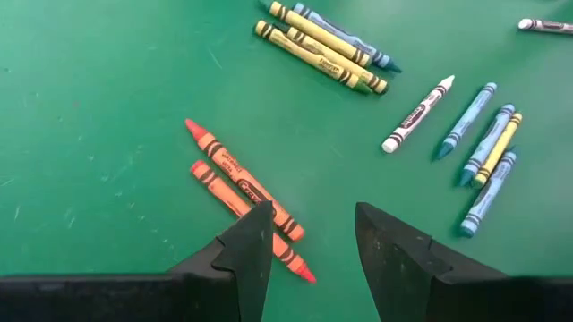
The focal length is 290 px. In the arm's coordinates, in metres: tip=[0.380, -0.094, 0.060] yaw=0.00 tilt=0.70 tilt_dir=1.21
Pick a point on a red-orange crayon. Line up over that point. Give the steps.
Red-orange crayon: at (253, 189)
Spot straight below the gripper: (279, 226)
Gap right in the image ≈ -0.015 m
Gap up in the image ≈ 0.020 m
Image right, in the arm's axes = (cos(yaw), sin(yaw)) = (cos(0.00), sin(0.00)) = (1.000, 0.000)
Image up, in the arm's axes = (-sin(yaw), cos(yaw)) = (0.000, 1.000)
Move = gap right * image right + gap up * image up = -0.015 * (1.000, 0.000) + 0.020 * (0.000, 1.000) = (-0.015, 0.020) m
Goal = tip + move = (0.380, -0.094) + (-0.015, 0.020) = (0.365, -0.074) m
Distance to move = sqrt((-0.015)^2 + 0.020^2) = 0.025 m
Lined up before the move (within 0.02 m)? 0.025 >= 0.02, so no
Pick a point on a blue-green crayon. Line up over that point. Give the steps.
Blue-green crayon: at (484, 95)
Spot straight below the gripper: (279, 226)
Gap right in the image ≈ 0.163 m
Gap up in the image ≈ 0.103 m
Image right, in the arm's axes = (cos(yaw), sin(yaw)) = (cos(0.00), sin(0.00)) = (1.000, 0.000)
Image up, in the arm's axes = (-sin(yaw), cos(yaw)) = (0.000, 1.000)
Move = gap right * image right + gap up * image up = 0.163 * (1.000, 0.000) + 0.103 * (0.000, 1.000) = (0.163, 0.103) m
Goal = tip + move = (0.380, -0.094) + (0.163, 0.103) = (0.543, 0.009) m
Distance to move = sqrt(0.163^2 + 0.103^2) = 0.193 m
Lined up before the move (within 0.02 m)? 0.193 >= 0.02, so no
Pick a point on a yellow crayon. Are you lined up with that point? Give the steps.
Yellow crayon: at (265, 30)
Spot straight below the gripper: (279, 226)
Gap right in the image ≈ -0.012 m
Gap up in the image ≈ 0.126 m
Image right, in the arm's axes = (cos(yaw), sin(yaw)) = (cos(0.00), sin(0.00)) = (1.000, 0.000)
Image up, in the arm's axes = (-sin(yaw), cos(yaw)) = (0.000, 1.000)
Move = gap right * image right + gap up * image up = -0.012 * (1.000, 0.000) + 0.126 * (0.000, 1.000) = (-0.012, 0.126) m
Goal = tip + move = (0.380, -0.094) + (-0.012, 0.126) = (0.368, 0.032) m
Distance to move = sqrt((-0.012)^2 + 0.126^2) = 0.127 m
Lined up (within 0.02 m)? 0.127 >= 0.02, so no
